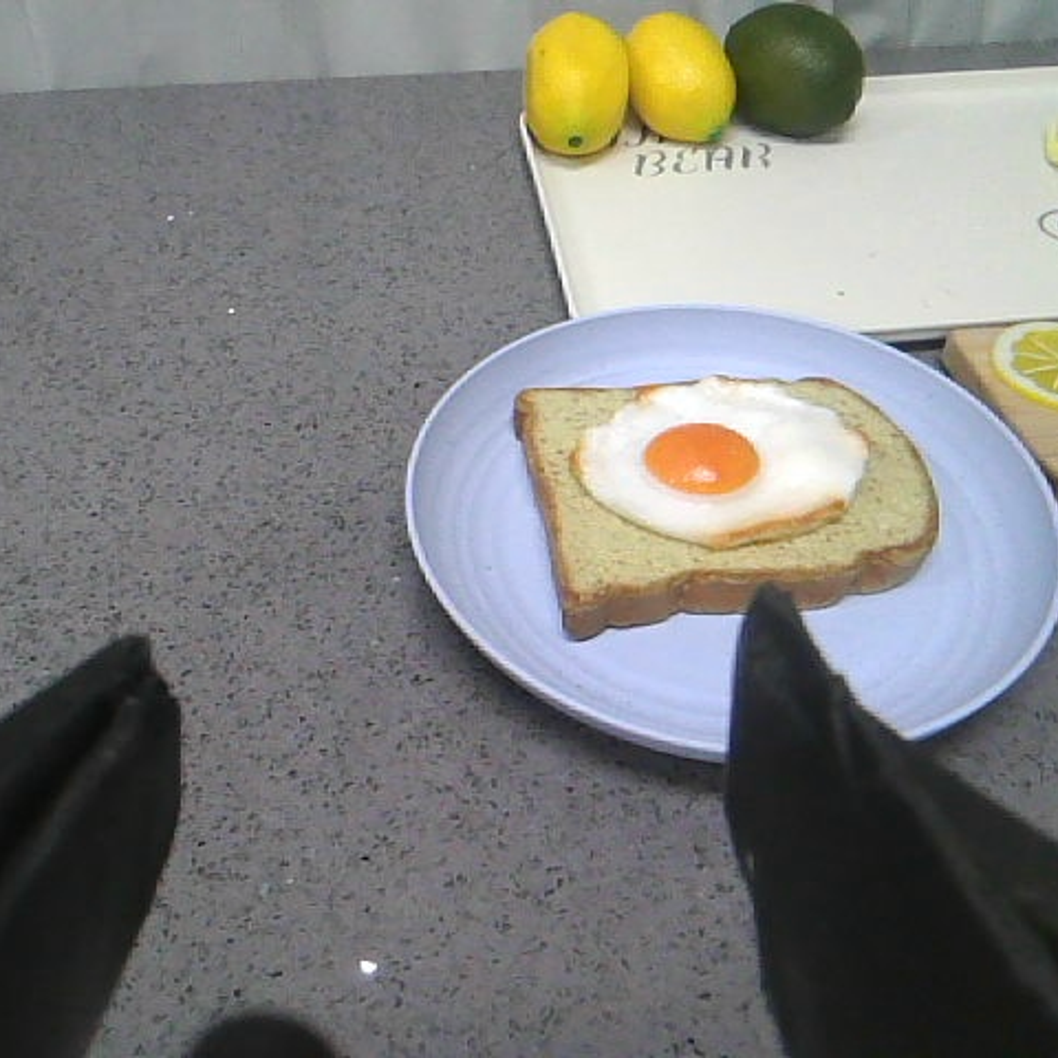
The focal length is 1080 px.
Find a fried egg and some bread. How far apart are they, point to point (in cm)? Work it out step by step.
Fried egg: pixel (717, 461), depth ≈ 37.8 cm
Bread: pixel (622, 574), depth ≈ 35.8 cm
Gap in the image plane ≈ 5.2 cm
Depth gap = 37.8 − 35.8 = 2.0 cm
Distance = √(gap in the image plane² + depth gap²) = √(5.2² + 2.0²) = 5.6 cm
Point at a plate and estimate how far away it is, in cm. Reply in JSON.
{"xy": [926, 651], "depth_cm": 35.5}
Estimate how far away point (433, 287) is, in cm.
53.6
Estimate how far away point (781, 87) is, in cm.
61.3
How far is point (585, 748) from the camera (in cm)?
33.7
